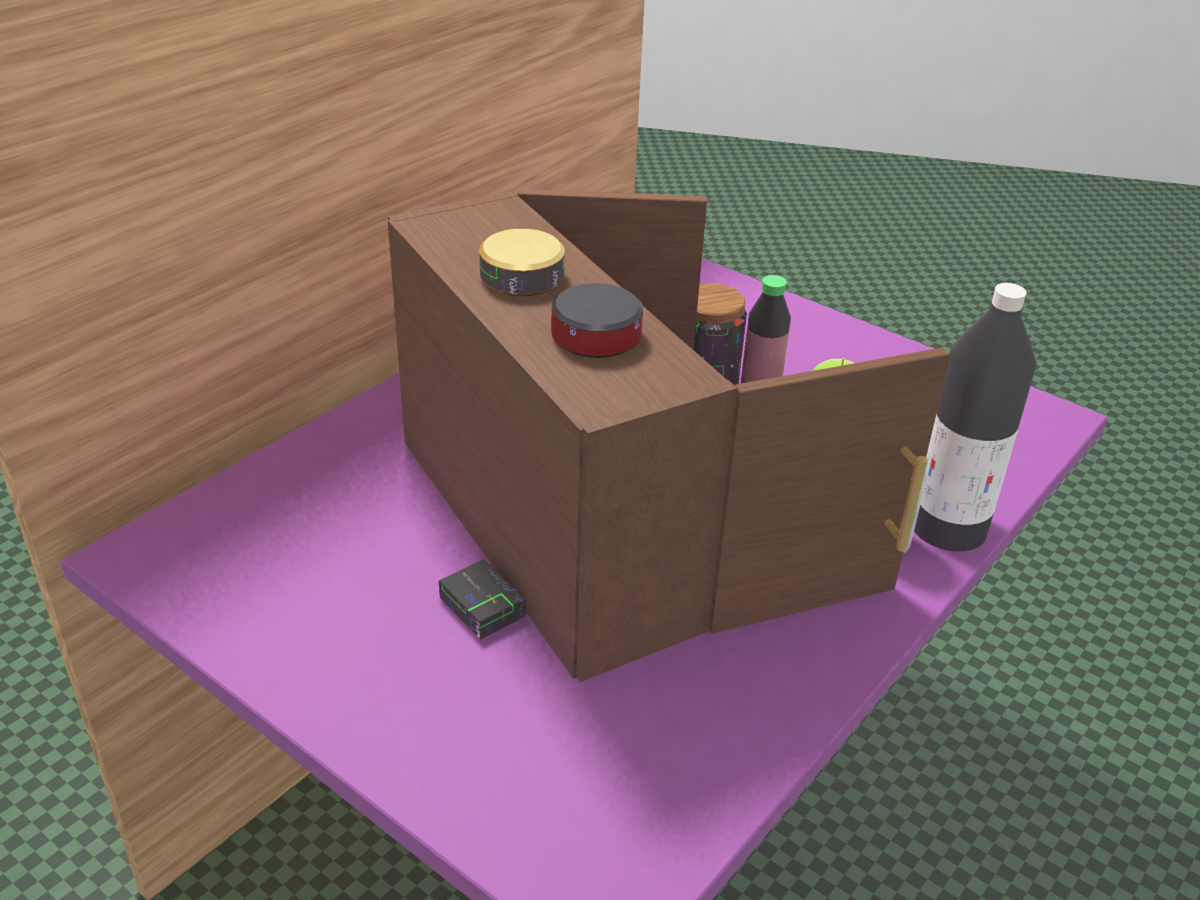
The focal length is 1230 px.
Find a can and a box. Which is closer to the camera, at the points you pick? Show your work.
Can: pixel (596, 320), depth ≈ 110.9 cm
Box: pixel (482, 598), depth ≈ 126.3 cm
Comparison: 110.9 < 126.3
Closer to the camera: can
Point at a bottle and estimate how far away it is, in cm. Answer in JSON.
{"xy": [976, 425], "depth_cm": 128.5}
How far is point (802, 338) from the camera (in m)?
1.75
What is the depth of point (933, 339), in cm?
302.6
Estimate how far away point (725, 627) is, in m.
1.27
